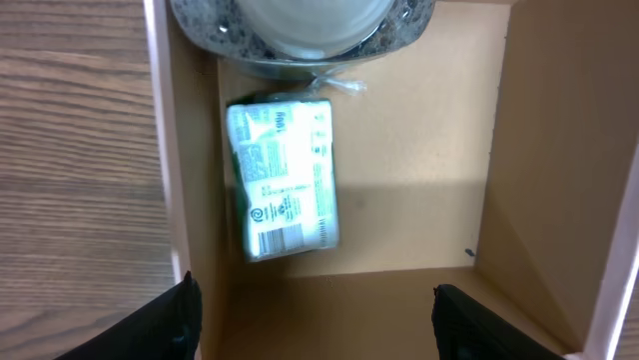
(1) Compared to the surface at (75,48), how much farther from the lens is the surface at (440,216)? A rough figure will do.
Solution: approx. 52 millimetres
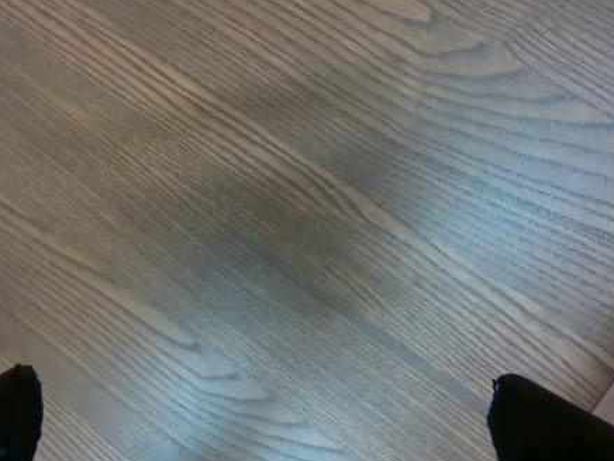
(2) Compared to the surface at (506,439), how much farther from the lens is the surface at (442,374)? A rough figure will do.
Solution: approx. 232 millimetres
